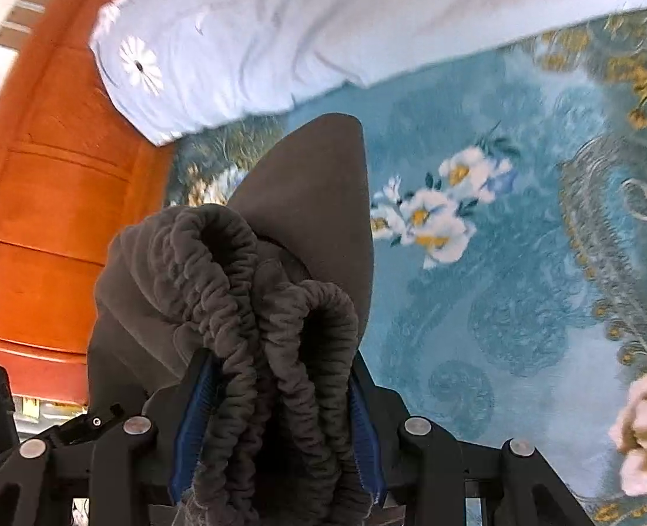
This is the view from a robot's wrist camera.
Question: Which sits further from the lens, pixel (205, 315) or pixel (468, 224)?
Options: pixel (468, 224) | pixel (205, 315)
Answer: pixel (468, 224)

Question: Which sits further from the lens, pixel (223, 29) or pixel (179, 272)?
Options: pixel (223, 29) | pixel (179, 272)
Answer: pixel (223, 29)

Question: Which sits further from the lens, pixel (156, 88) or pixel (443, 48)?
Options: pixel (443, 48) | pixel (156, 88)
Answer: pixel (156, 88)

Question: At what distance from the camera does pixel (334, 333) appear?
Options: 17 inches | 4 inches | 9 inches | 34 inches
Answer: 4 inches

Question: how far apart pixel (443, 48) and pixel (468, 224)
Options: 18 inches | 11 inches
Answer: 11 inches

